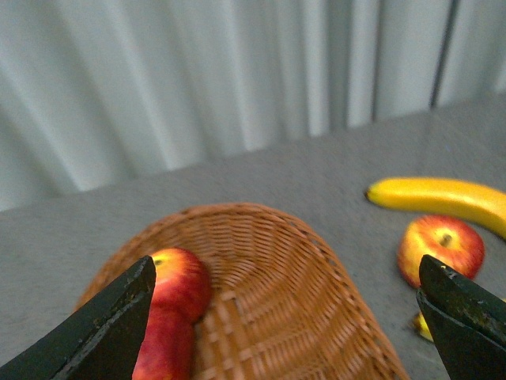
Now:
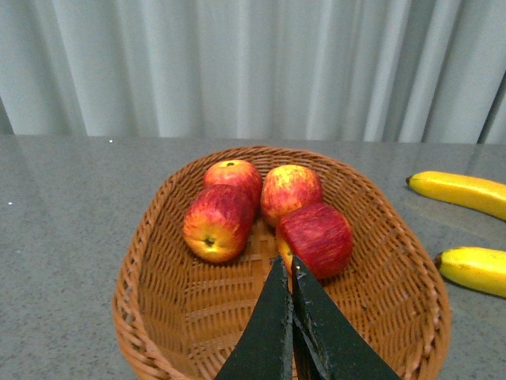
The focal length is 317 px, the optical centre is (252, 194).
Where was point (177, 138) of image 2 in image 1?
[100, 186]
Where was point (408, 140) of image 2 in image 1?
[357, 122]
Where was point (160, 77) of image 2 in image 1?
[52, 127]
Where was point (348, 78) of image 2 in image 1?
[276, 71]
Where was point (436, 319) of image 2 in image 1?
out of view
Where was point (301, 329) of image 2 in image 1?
on the gripper
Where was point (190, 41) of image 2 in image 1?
[74, 75]
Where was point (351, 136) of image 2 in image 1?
[296, 131]
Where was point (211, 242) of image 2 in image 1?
out of view
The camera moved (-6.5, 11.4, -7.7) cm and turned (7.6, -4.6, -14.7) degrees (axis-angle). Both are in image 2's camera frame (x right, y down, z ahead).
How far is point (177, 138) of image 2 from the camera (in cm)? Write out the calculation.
Match in image 1: (100, 186)
Lens distortion: small
Without the rotation = (100, 186) rotated by (-7.6, 4.6, 14.7) degrees = (132, 193)
Shift in y = 193 - 138 = 55 px
Pixels from centre = 193 - 194 = -1 px
Depth = (focal length × move down - pixels from centre × move ahead) / shift = (317 × 11.4 - (-1) × (-7.7)) / 55 = (3613.8 - 7.7) / 55 = 3606.1 / 55 = 65.6 cm
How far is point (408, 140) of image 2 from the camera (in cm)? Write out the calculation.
Match in image 1: (357, 122)
Lens distortion: small
Without the rotation = (357, 122) rotated by (-7.6, 4.6, 14.7) degrees = (394, 196)
Shift in y = 196 - 140 = 56 px
Pixels from centre = 196 - 194 = 2 px
Depth = (focal length × move down - pixels from centre × move ahead) / shift = (317 × 11.4 - 2 × (-7.7)) / 56 = (3613.8 - (-15.4)) / 56 = 3629.2 / 56 = 64.8 cm
